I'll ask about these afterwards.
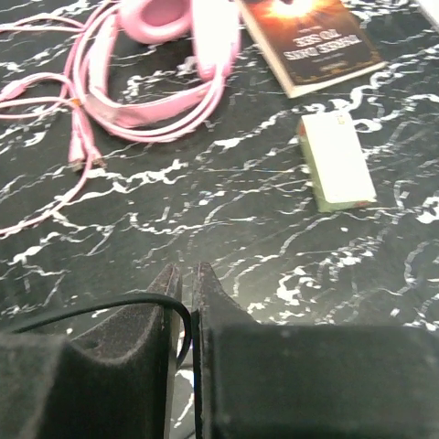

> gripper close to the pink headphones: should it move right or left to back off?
right
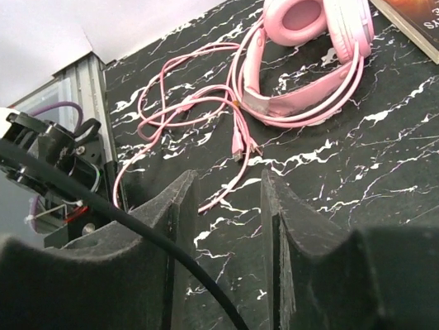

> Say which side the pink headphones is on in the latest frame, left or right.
right
